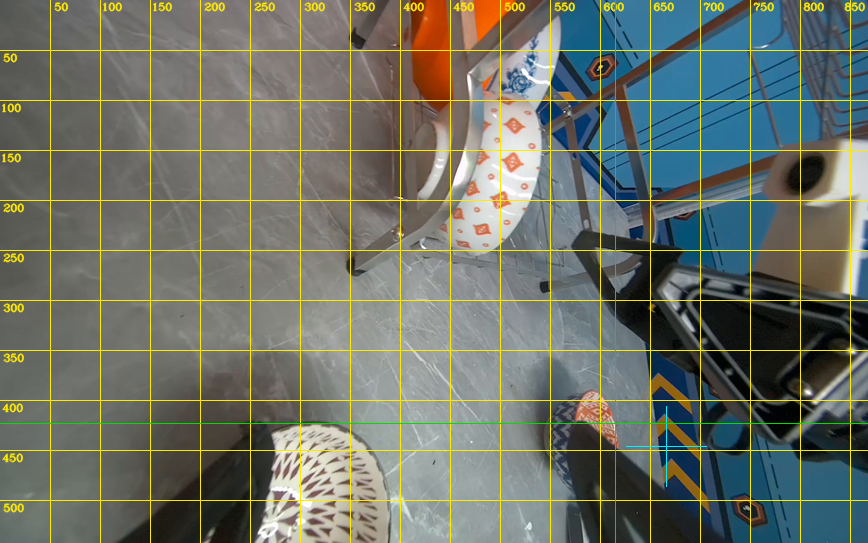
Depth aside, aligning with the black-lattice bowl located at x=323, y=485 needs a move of 6.3 centimeters left and 12.2 centimeters down.
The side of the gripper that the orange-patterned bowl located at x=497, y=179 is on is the right.
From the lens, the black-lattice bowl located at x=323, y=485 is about 19.9 centimeters away.
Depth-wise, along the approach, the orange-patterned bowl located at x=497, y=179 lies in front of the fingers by 13.0 centimeters.
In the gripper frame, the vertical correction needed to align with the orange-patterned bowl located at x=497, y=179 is 4.8 centimeters up.
